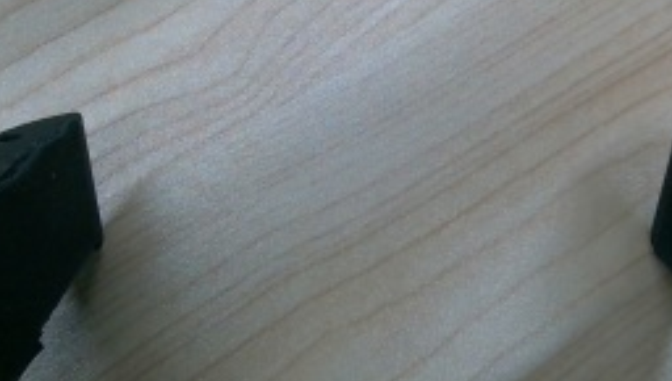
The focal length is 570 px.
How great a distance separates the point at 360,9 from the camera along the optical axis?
0.115m

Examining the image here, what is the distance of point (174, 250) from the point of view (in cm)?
9.9

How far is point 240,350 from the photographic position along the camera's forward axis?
0.311ft

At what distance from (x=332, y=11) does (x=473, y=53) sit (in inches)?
1.17

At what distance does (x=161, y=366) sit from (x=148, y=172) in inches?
1.33

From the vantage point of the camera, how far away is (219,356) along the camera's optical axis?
9.4cm

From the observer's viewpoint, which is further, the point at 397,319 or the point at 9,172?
the point at 397,319

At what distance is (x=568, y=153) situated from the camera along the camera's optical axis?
0.347ft

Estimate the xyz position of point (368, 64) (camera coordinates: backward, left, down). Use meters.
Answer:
(-0.111, -0.006, -0.025)

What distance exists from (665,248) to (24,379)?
4.25 inches

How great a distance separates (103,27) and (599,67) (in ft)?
0.326

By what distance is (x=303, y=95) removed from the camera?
4.27 inches

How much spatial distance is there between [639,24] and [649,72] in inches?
0.44

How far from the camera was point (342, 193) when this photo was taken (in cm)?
10.3

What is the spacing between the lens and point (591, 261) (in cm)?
10.0

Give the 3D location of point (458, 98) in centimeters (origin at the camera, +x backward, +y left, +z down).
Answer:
(-10.9, -2.3, -1.8)

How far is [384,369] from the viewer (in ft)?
0.309

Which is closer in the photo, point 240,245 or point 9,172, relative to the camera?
point 9,172

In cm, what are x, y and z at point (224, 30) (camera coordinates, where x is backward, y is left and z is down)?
(-11.3, 2.2, -3.2)

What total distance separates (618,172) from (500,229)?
26mm

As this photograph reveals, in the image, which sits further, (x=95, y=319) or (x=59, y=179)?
(x=95, y=319)
